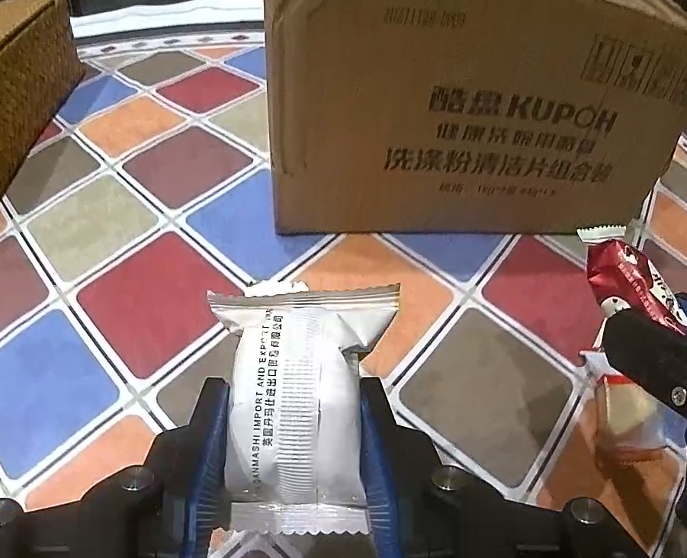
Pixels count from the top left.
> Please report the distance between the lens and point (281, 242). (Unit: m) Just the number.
0.248
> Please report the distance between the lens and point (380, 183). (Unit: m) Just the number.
0.226
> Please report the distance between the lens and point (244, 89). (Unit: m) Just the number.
0.356
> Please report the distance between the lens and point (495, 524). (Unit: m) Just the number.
0.068
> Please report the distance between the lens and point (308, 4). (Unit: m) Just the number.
0.150
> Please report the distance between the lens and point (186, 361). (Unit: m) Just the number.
0.199
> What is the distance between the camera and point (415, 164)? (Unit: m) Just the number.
0.217
